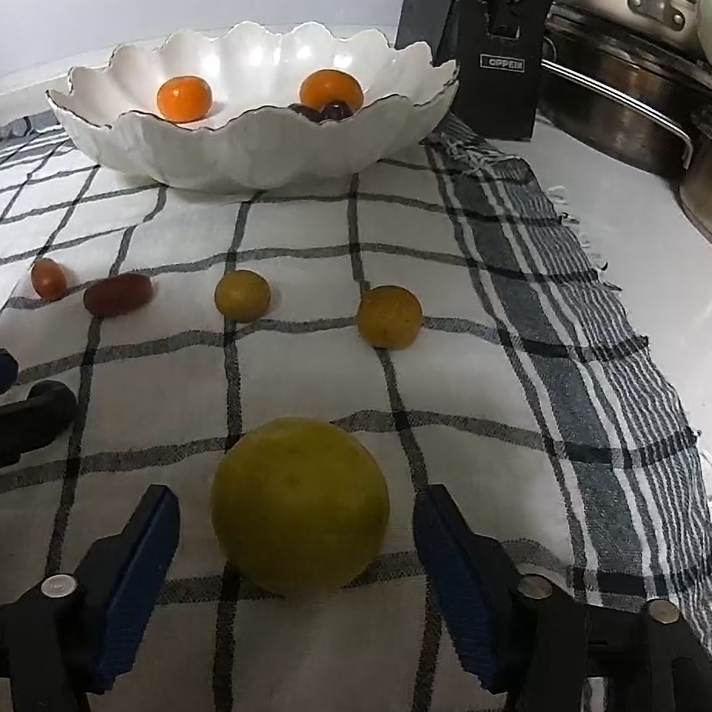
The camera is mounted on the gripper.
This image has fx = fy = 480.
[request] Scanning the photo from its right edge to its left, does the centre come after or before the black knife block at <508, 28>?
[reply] after
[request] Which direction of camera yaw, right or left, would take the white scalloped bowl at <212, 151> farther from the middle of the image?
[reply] right
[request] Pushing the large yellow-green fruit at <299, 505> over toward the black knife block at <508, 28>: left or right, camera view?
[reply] right
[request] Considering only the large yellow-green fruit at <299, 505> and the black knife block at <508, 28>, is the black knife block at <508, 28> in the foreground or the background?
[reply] the background
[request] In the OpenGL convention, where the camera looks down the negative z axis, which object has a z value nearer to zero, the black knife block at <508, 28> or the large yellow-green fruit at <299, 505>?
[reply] the large yellow-green fruit
